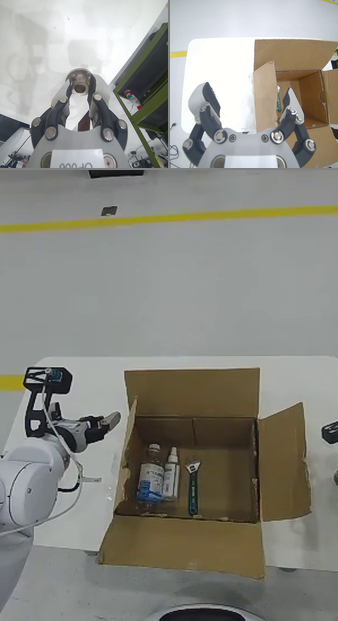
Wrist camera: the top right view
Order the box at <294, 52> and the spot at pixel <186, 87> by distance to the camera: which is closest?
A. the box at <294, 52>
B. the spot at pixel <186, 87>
A
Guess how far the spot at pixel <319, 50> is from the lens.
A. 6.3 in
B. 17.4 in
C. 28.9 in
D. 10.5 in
D
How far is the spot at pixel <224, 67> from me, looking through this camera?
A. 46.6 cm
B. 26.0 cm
A
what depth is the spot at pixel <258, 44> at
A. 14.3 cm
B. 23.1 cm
B
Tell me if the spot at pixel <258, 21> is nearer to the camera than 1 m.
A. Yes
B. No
A
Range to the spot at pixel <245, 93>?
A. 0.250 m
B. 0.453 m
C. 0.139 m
B
